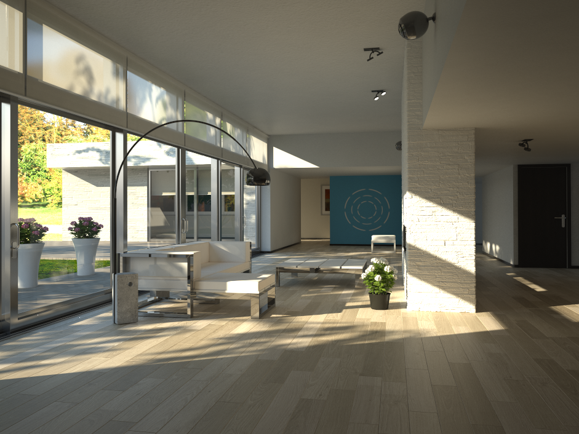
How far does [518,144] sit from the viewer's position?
7.23 meters

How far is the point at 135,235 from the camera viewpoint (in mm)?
6987

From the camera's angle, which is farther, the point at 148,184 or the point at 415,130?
the point at 148,184

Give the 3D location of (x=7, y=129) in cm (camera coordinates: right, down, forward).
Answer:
(-248, -77, 475)

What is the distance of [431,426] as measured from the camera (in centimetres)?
274

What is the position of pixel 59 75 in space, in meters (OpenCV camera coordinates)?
(-2.24, -1.38, 5.26)

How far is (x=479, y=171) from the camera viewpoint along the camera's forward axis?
1206cm

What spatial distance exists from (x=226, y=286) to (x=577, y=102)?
356 cm

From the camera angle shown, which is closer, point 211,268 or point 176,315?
point 176,315

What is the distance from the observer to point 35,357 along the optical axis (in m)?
4.00

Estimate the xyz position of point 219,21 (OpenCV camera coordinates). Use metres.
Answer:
(-0.73, -2.03, 5.63)

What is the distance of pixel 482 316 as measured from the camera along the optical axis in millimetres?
5607

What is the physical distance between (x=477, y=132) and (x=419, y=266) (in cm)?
166

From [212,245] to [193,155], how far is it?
208cm

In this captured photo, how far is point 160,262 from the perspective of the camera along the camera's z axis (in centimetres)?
563

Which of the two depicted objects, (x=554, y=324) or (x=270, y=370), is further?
(x=554, y=324)

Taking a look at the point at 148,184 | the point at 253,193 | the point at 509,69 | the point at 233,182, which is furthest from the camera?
the point at 253,193

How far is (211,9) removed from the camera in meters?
5.29

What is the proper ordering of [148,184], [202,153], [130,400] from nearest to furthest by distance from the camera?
[130,400] → [148,184] → [202,153]

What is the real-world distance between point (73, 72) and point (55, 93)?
42 centimetres

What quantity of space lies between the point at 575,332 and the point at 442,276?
1385 mm

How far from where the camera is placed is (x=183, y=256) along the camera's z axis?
549cm

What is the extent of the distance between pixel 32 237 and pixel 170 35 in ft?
8.73
